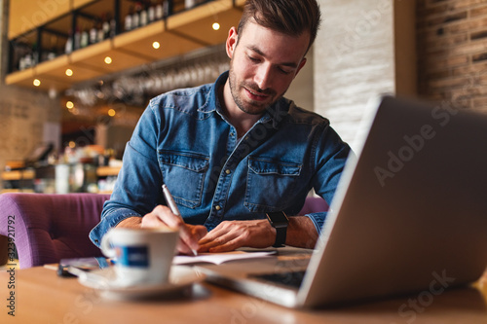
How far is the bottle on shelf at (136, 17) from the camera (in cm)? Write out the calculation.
Edge pixels: (138, 2), (134, 28)
Real size ≈ 27.6 cm
Apparent size = sqrt((138 - 134)^2 + (28 - 2)^2) = 26 px
Focal length ≈ 430 px
Depth = focal length * real size / apparent size = 430 * 27.6 / 26 = 456.5 cm
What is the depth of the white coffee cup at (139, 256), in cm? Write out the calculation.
Edge pixels: (100, 248), (176, 248)
Real size ≈ 9.3 cm
Apparent size = 176 - 100 = 76 px
Depth = focal length * real size / apparent size = 430 * 9.3 / 76 = 52.6 cm
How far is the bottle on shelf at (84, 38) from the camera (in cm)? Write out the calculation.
Edge pixels: (84, 30), (84, 47)
Real size ≈ 19.3 cm
Apparent size = 47 - 30 = 17 px
Depth = focal length * real size / apparent size = 430 * 19.3 / 17 = 488.2 cm
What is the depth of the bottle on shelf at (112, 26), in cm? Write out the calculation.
Edge pixels: (113, 17), (112, 36)
Real size ≈ 22.5 cm
Apparent size = sqrt((113 - 112)^2 + (36 - 17)^2) = 19 px
Depth = focal length * real size / apparent size = 430 * 22.5 / 19 = 509.2 cm
